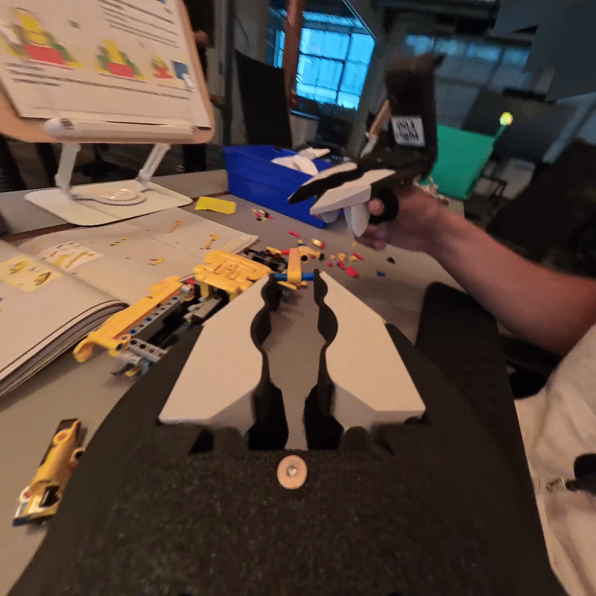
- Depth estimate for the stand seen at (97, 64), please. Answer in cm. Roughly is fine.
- Somewhere near 33 cm.
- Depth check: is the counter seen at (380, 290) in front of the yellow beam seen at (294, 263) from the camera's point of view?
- no
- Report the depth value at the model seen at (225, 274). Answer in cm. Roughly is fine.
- I'd estimate 24 cm.
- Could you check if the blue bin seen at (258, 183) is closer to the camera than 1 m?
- yes
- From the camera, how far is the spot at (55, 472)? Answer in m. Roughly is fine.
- Roughly 0.13 m.
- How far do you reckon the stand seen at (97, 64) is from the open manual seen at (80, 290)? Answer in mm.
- It comes to 318 mm.
